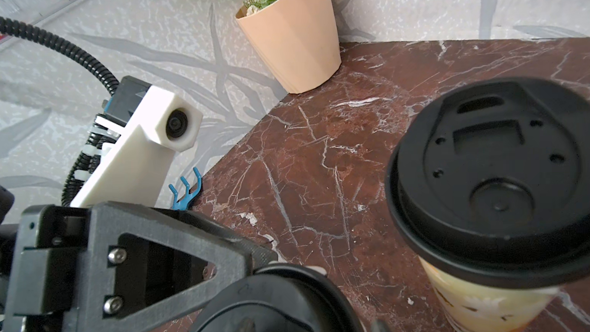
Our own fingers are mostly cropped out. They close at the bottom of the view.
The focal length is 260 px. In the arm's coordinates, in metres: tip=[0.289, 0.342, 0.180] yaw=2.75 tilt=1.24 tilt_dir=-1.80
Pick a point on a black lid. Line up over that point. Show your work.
Black lid: pixel (516, 182)
Going straight down, the gripper lands at: (312, 330)
Error right in the image ≈ 0.082 m
Error up in the image ≈ 0.037 m
Image right, in the arm's axes = (cos(yaw), sin(yaw)) = (cos(2.75), sin(2.75)) = (-0.924, 0.382)
Image up, in the arm's axes = (-sin(yaw), cos(yaw)) = (-0.382, -0.924)
Move = error right * image right + error up * image up = 0.082 * (-0.924, 0.382) + 0.037 * (-0.382, -0.924) = (-0.090, -0.003) m
Target = tip + move = (0.289, 0.342) + (-0.090, -0.003) = (0.199, 0.339) m
Length of the move = sqrt((-0.090)^2 + (-0.003)^2) = 0.090 m
Lined up before the move (within 0.02 m)? 0.090 >= 0.02, so no
